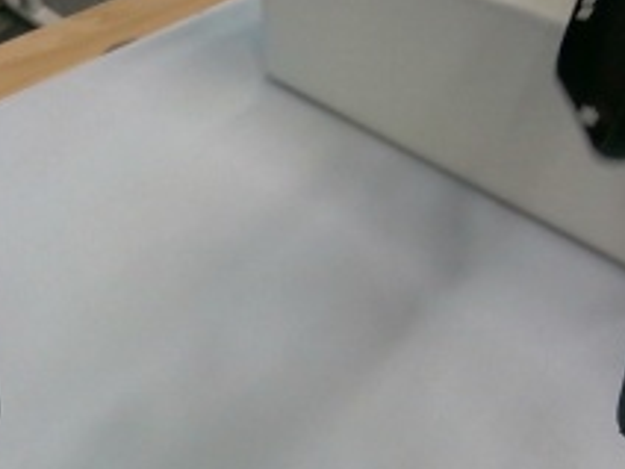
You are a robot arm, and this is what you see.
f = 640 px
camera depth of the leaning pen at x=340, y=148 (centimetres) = Not found.
